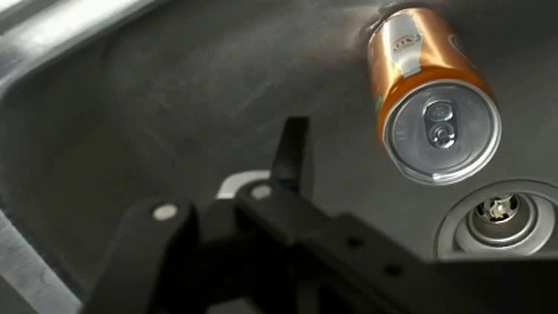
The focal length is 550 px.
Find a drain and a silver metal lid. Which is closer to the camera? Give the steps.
Drain: pixel (521, 218), depth ≈ 42.6 cm
Silver metal lid: pixel (442, 128), depth ≈ 25.4 cm
Compare the depths: 25.4 < 42.6
Closer: silver metal lid
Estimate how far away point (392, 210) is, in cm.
40.1
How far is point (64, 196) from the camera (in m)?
0.264
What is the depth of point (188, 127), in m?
0.356
